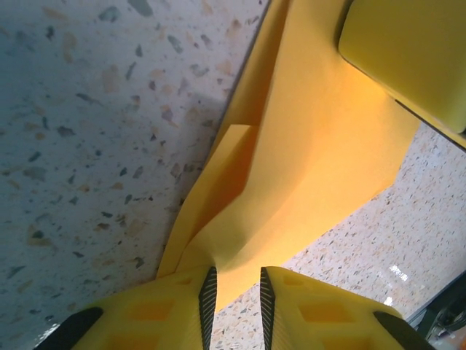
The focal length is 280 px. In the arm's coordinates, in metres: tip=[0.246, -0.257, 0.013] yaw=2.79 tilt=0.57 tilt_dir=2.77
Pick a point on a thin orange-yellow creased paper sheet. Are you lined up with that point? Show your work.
Thin orange-yellow creased paper sheet: pixel (313, 140)
Where the gripper would land: (231, 272)
Gap right in the image ≈ 0.031 m
Gap up in the image ≈ 0.041 m
Image right, in the arm's axes = (cos(yaw), sin(yaw)) = (cos(2.79), sin(2.79)) = (-0.939, 0.344)
Image up, in the arm's axes = (-sin(yaw), cos(yaw)) = (-0.344, -0.939)
Move = gap right × image right + gap up × image up = 0.031 × (-0.939, 0.344) + 0.041 × (-0.344, -0.939) = (-0.043, -0.028) m
New position = tip + move = (0.246, -0.257) + (-0.043, -0.028) = (0.203, -0.285) m
Distance to move = √((-0.043)² + (-0.028)²) = 0.051 m
Lined up (within 0.02 m)? 0.051 ≥ 0.02, so no
